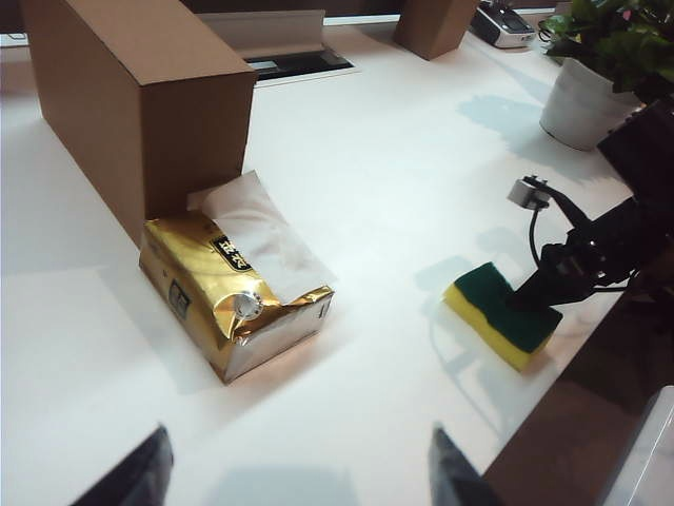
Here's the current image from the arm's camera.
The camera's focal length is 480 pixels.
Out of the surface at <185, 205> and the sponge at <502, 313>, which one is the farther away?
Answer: sponge at <502, 313>
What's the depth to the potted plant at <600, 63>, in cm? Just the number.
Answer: 77.3
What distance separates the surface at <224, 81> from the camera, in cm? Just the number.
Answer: 35.0
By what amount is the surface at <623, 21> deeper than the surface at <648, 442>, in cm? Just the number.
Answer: 26.8
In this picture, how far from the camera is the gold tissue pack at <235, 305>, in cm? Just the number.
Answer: 35.1
